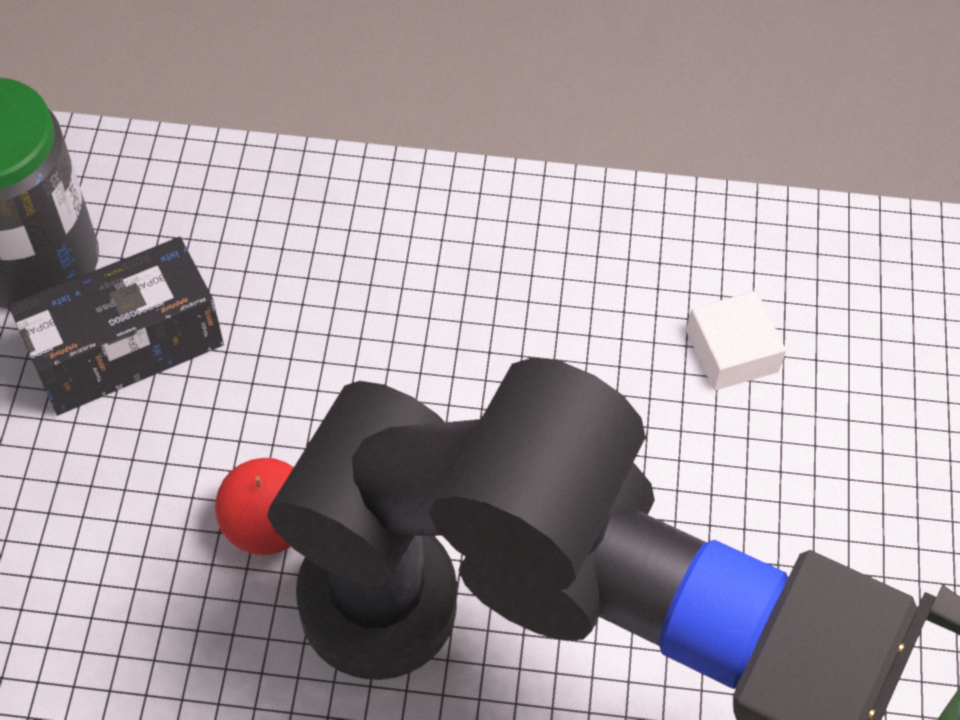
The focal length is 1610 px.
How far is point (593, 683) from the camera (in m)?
0.97
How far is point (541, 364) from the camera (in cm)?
73.6
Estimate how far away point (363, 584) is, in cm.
88.9
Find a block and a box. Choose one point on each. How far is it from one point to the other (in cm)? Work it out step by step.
Block: pixel (735, 340), depth ≈ 105.7 cm
Box: pixel (118, 325), depth ≈ 102.2 cm
Gap across the image ≈ 39.7 cm
Depth gap = 105.7 - 102.2 = 3.5 cm
Distance = sqrt(gap across the image^2 + depth gap^2) = sqrt(39.7^2 + 3.5^2) = 39.9 cm
